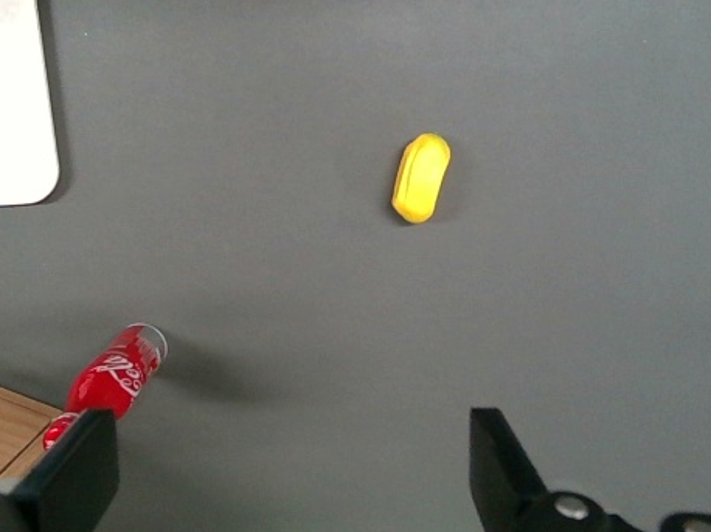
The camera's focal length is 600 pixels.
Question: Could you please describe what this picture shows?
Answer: A plain grey surface is seen from above, with a small yellow object, a red item with white lettering, part of a white object and a wooden piece at the left, and two black gripper fingers at the bottom.

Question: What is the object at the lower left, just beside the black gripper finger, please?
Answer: A red Coca-Cola bottle

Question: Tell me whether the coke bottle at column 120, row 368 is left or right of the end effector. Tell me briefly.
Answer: left

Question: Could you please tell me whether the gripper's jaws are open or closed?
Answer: The gripper's jaws are open.

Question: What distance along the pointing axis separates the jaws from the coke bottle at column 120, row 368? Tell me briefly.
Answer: Close to 35.5 cm.

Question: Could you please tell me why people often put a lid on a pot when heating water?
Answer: A lid keeps the heat in, so the water boils faster.

